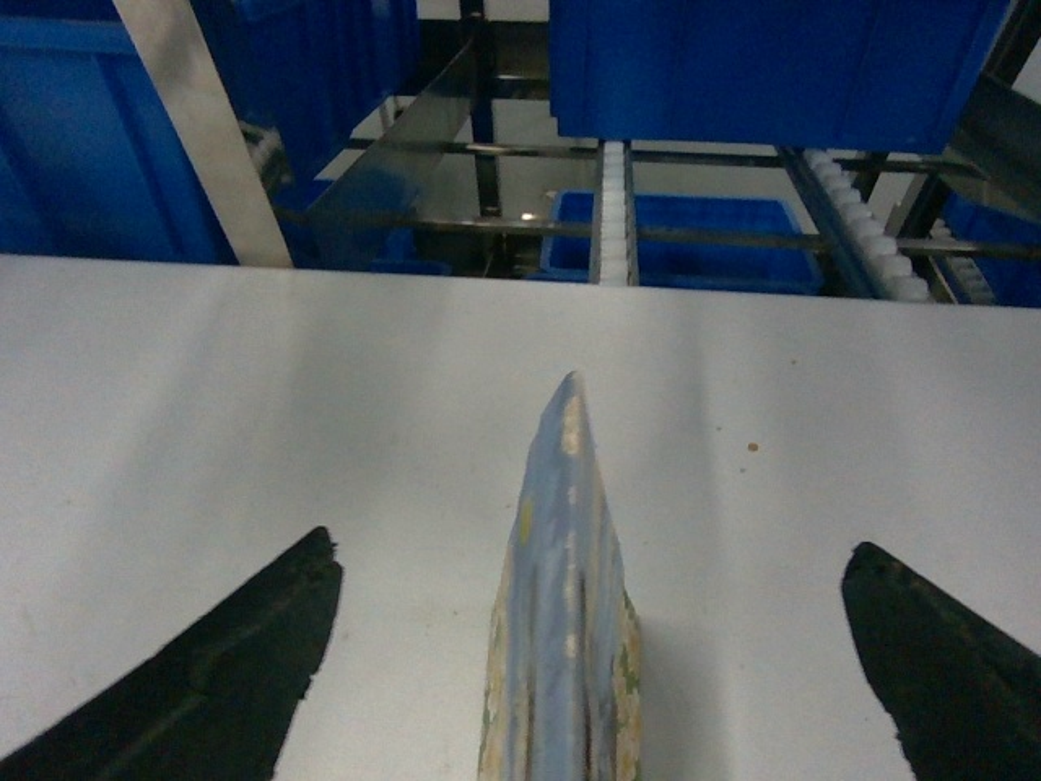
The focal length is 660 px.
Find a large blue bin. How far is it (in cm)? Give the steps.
Location: (851, 74)
Opposite edges: (552, 76), (976, 76)
Size in the image = 976 - 552 = 424 px
True size ~ 43.2 cm
Distance from the camera = focal length * true size / size in the image = 660 * 43.2 / 424 = 67.2 cm
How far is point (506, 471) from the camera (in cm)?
31.5
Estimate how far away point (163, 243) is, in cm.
47.5
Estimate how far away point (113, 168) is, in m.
0.443
